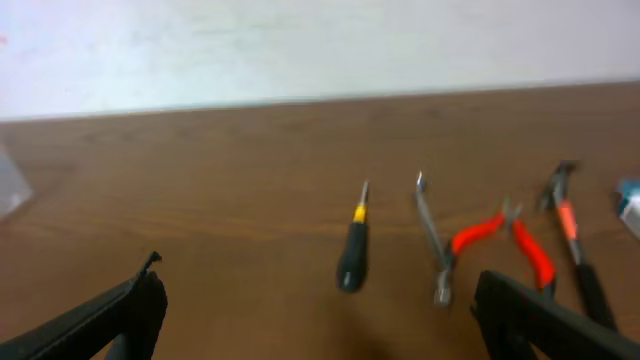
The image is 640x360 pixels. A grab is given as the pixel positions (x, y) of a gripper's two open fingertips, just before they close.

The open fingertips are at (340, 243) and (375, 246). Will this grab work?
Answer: Yes

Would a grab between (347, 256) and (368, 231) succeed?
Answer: No

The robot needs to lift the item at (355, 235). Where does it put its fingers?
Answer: [[337, 241], [379, 245]]

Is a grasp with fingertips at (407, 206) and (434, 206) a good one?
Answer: Yes

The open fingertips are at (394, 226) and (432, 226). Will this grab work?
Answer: No

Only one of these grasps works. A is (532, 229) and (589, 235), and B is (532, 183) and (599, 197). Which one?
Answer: A

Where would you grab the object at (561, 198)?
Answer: [[544, 241], [584, 246]]

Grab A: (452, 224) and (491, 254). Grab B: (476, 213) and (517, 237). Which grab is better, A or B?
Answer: A

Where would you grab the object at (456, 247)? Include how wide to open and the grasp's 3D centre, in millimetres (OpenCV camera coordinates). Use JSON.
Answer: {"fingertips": [[455, 229], [487, 249]], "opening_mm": 34, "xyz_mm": [143, 57, 300]}

